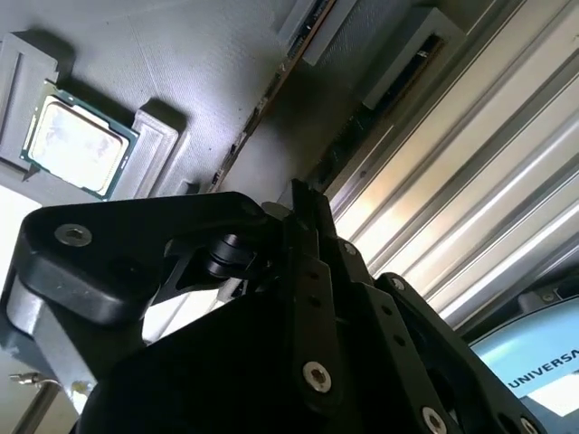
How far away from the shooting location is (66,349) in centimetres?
6.3

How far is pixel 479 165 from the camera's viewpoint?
0.168 meters

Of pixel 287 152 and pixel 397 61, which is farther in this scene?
pixel 287 152

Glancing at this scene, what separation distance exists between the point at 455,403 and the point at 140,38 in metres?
0.155

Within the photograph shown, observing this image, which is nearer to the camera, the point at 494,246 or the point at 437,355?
the point at 437,355

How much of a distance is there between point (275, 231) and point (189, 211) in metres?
0.028

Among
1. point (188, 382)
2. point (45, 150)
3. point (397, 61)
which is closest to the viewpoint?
point (188, 382)

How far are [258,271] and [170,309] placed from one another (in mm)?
127

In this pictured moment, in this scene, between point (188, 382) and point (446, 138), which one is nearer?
point (188, 382)

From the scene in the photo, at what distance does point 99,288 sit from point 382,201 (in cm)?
14.0

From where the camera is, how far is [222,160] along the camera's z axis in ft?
0.517

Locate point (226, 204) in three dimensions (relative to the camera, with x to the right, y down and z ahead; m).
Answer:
(-0.019, -0.003, 0.107)

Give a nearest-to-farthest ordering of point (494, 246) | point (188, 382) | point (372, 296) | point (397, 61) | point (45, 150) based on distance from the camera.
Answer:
point (188, 382)
point (372, 296)
point (397, 61)
point (45, 150)
point (494, 246)

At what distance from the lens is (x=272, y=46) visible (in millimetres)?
134

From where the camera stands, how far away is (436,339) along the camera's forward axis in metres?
0.096

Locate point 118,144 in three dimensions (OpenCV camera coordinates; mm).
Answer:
(-68, -29, 142)

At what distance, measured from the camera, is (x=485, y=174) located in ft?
0.559

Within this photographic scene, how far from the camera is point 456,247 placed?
192 millimetres

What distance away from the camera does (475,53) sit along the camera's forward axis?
14.3 cm

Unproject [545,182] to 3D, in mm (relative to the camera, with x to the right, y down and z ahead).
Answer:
(125, -17, 173)

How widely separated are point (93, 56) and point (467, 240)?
0.193 metres

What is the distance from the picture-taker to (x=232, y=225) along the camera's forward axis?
10.2 centimetres

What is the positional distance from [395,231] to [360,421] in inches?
5.26
